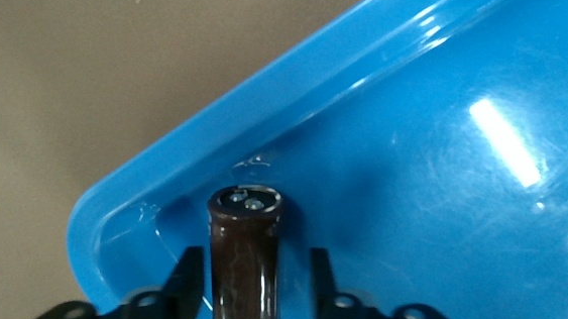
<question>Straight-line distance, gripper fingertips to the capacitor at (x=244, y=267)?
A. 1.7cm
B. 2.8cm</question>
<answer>B</answer>
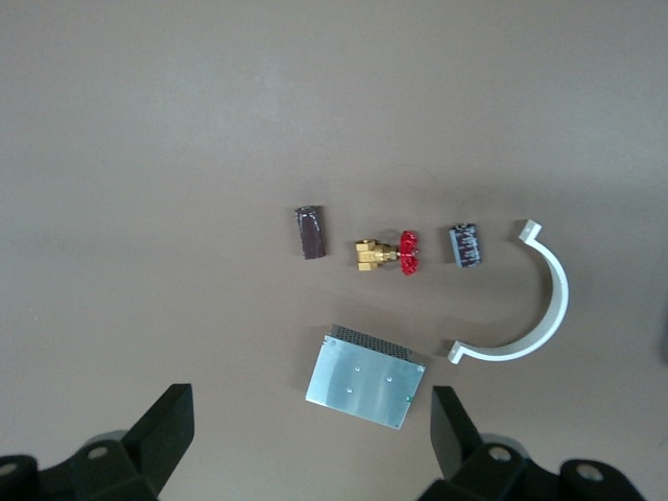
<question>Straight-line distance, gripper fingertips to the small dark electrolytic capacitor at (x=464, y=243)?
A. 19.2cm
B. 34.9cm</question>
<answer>B</answer>
